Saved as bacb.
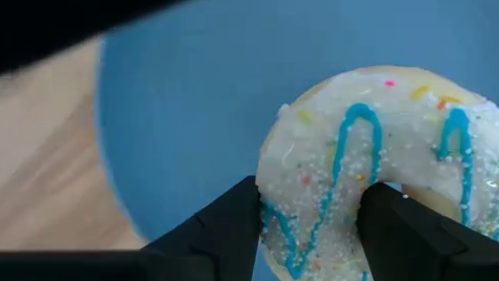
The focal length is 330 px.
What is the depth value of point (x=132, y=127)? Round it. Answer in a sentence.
Point (x=132, y=127) is at a depth of 0.15 meters.

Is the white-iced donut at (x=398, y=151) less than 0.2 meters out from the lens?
Yes

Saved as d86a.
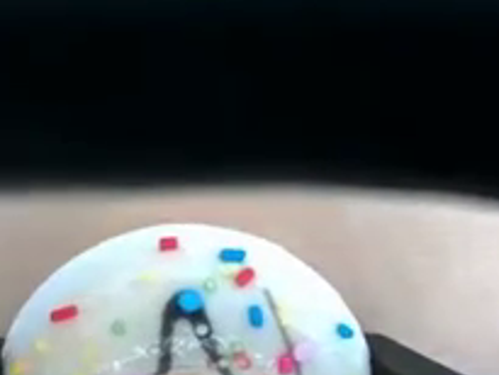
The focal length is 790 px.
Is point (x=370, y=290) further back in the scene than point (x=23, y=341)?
Yes

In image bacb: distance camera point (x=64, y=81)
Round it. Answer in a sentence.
The distance from the camera to point (x=64, y=81) is 0.16 meters.

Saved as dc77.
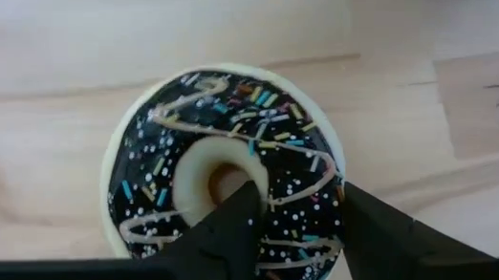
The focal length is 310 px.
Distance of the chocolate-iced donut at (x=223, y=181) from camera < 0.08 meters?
No

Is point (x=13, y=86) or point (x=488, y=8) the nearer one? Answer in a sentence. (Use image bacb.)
Measured from the camera, the closer of point (x=13, y=86) and point (x=488, y=8) is point (x=488, y=8).

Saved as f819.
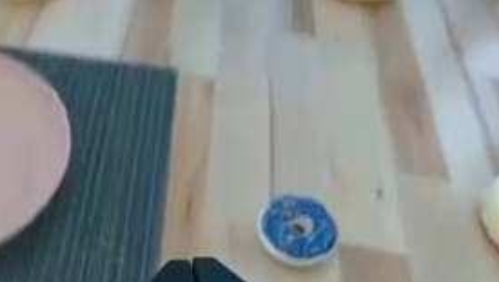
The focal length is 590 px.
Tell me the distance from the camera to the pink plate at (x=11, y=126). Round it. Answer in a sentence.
Looking through the camera, the pink plate at (x=11, y=126) is about 0.39 meters away.

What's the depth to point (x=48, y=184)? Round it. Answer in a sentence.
The depth at point (x=48, y=184) is 0.34 meters.

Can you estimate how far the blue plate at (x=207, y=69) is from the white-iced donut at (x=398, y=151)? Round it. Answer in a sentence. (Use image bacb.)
A straight line from the white-iced donut at (x=398, y=151) to the blue plate at (x=207, y=69) would be 0.10 meters long.

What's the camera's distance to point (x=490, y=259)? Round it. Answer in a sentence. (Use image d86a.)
From the lens, point (x=490, y=259) is about 0.12 meters away.

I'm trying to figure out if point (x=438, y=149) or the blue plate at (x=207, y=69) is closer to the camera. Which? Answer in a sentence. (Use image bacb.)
Of point (x=438, y=149) and the blue plate at (x=207, y=69), the one in front from the camera's view is point (x=438, y=149).

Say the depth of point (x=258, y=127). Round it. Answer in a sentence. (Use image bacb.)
Point (x=258, y=127) has a depth from the camera of 0.16 meters.

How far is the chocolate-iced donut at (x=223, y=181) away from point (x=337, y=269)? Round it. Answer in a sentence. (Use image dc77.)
The straight-line distance between the chocolate-iced donut at (x=223, y=181) and point (x=337, y=269) is 0.06 meters.

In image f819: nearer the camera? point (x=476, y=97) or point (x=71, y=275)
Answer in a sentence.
When point (x=476, y=97) and point (x=71, y=275) are compared by distance to the camera, the closer is point (x=71, y=275).

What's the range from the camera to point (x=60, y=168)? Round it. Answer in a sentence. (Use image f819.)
Point (x=60, y=168) lies at roughly 0.35 meters from the camera.

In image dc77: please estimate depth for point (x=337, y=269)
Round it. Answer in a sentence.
By my estimate, point (x=337, y=269) is 0.12 meters from the camera.

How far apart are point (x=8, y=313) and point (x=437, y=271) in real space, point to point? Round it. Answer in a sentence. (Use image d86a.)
Going straight from point (x=8, y=313) to point (x=437, y=271) covers 0.06 meters.

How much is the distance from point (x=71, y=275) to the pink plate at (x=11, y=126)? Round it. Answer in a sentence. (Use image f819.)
Measured point to point, point (x=71, y=275) and the pink plate at (x=11, y=126) are 0.12 meters apart.

